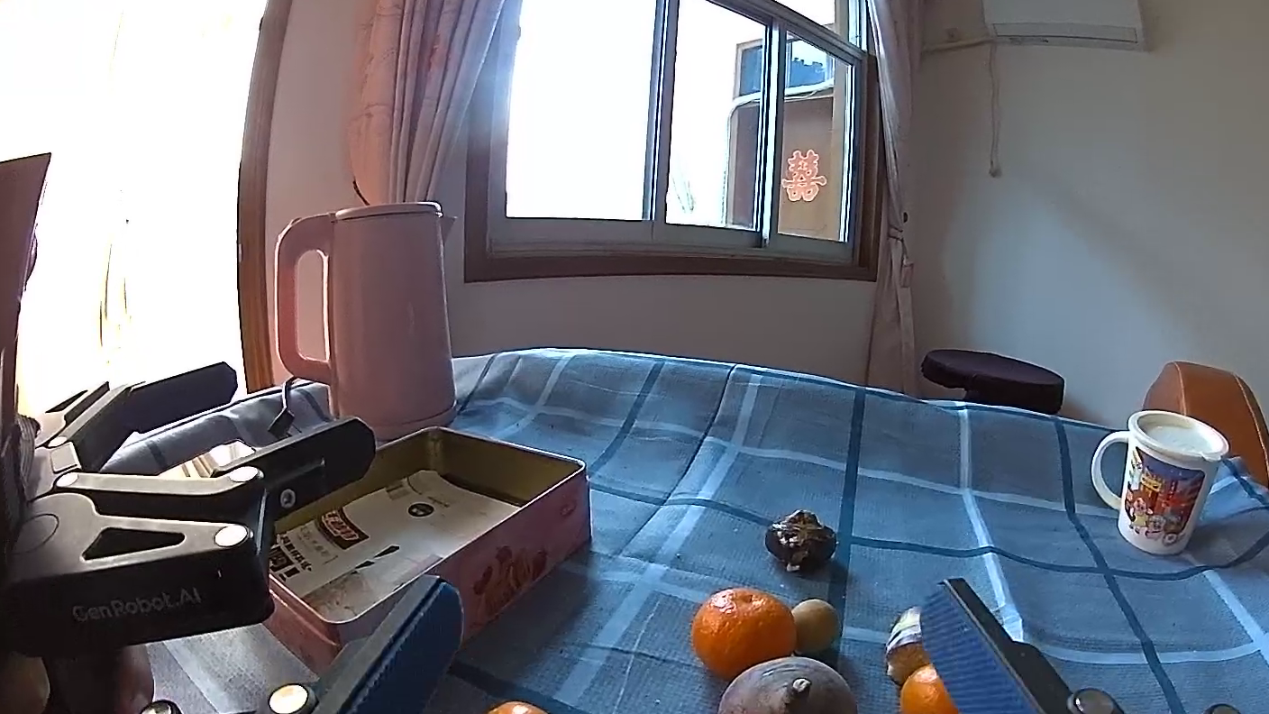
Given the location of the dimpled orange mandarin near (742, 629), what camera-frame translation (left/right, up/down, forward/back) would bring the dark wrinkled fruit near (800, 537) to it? Left 4.3 cm, down 2.0 cm, back 9.4 cm.
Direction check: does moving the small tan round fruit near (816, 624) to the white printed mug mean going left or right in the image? Right.
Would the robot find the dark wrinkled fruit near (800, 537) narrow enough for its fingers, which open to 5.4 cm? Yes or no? Yes.
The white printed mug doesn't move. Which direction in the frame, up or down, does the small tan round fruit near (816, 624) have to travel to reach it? Up.
